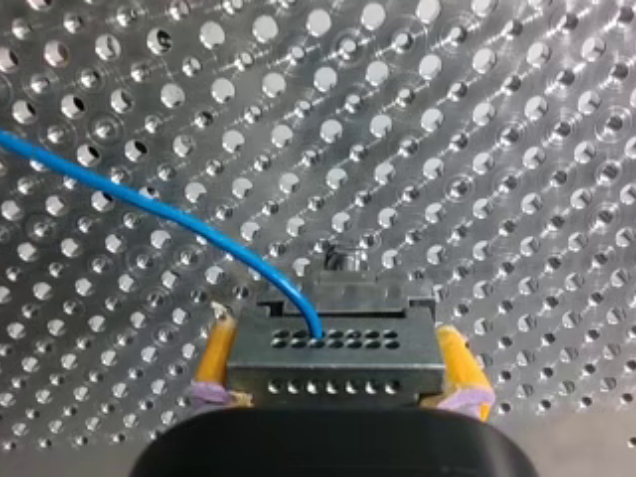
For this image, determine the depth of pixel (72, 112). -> 24.3 cm.
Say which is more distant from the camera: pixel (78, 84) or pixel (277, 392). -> Pixel (78, 84).
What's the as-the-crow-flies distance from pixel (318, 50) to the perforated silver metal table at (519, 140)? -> 8.7 cm.
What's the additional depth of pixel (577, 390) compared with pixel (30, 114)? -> 4.8 cm.
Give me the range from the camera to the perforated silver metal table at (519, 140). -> 23.9 cm.
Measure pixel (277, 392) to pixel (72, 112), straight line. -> 17.6 cm.
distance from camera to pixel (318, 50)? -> 22.8 cm.
